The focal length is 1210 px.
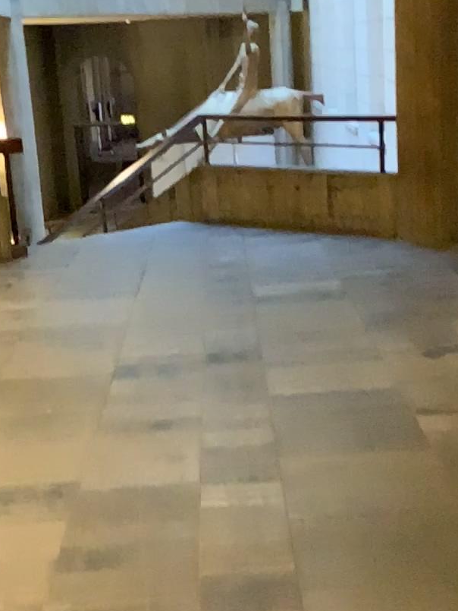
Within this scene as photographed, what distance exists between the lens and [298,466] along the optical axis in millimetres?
4574

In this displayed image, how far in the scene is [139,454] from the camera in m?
4.83

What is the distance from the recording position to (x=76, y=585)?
3664mm

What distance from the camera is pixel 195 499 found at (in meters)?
4.31
